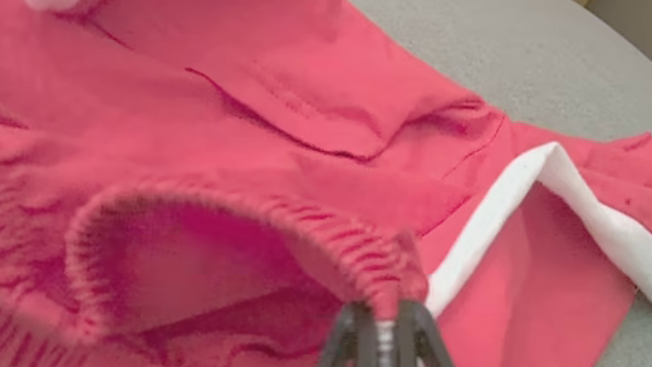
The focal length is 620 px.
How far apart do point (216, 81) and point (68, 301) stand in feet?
0.339

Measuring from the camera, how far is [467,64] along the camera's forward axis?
33.6 centimetres

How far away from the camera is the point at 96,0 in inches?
7.55

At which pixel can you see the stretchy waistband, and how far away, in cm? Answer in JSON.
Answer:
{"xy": [238, 204], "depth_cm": 11.1}

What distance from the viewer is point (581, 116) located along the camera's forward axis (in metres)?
0.358

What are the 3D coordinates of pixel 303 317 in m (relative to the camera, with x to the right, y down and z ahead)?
(-0.005, 0.032, 0.146)

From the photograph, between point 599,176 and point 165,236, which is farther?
point 599,176

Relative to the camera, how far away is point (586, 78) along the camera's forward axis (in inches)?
16.28

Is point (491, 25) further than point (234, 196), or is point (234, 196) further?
point (491, 25)

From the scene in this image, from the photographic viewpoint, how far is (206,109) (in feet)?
0.677

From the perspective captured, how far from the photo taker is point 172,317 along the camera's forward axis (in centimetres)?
13.4

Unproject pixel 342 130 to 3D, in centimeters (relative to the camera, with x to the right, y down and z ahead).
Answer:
(0.6, -1.9, 22.6)

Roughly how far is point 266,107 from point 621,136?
247 mm

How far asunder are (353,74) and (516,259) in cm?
10.5

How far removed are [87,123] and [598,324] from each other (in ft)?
0.599

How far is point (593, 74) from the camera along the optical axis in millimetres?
426

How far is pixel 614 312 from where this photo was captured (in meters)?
0.223

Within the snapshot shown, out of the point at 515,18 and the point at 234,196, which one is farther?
the point at 515,18
